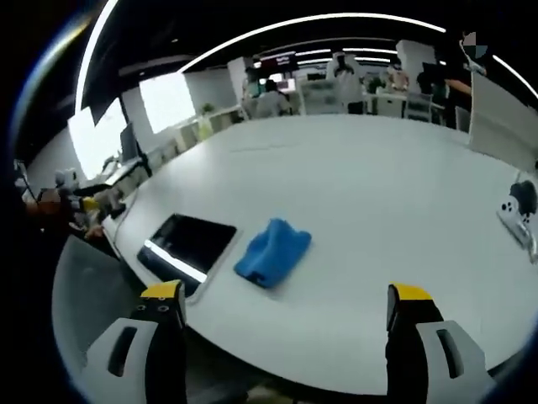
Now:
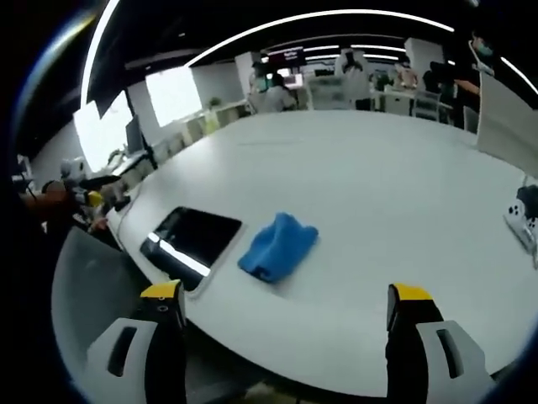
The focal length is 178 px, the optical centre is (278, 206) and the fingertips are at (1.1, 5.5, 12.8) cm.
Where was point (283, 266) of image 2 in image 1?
[279, 270]
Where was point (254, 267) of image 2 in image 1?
[250, 272]
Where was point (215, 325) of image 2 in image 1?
[213, 329]
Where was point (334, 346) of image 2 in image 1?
[333, 347]
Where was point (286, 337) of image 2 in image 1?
[283, 339]
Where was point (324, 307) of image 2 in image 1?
[321, 309]
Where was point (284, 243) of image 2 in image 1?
[279, 248]
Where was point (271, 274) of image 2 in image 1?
[266, 279]
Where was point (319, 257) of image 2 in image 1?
[314, 261]
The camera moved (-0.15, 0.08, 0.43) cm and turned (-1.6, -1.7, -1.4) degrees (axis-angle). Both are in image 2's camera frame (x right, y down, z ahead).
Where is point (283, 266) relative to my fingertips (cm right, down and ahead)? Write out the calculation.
Match in image 1: (279, 270)
Lens distortion: small
Without the rotation = (279, 270) rotated by (1.6, 1.7, 1.4) degrees = (283, 265)
Shift in y = 265 - 266 = -1 px, too small to triangulate
Estimated depth ~ 20.4 cm
Right of the camera ~ 0.7 cm
Down from the camera ~ 7.2 cm
From the fingertips = (right, down, depth) - fingertips = (0.7, 7.2, 20.4) - (1.1, 5.5, 12.8) = (-0.4, 1.7, 7.6) cm
Between the fingers? no
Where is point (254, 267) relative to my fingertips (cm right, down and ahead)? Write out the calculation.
Match in image 1: (250, 272)
Lens distortion: small
Without the rotation = (250, 272) rotated by (1.6, 1.7, 1.4) degrees = (254, 266)
Shift in y = 266 - 267 = -1 px, too small to triangulate
Estimated depth ~ 20.7 cm
Right of the camera ~ -2.9 cm
Down from the camera ~ 7.5 cm
From the fingertips = (right, down, depth) - fingertips = (-2.9, 7.5, 20.7) - (1.1, 5.5, 12.8) = (-4.0, 2.0, 7.9) cm
Between the fingers? no
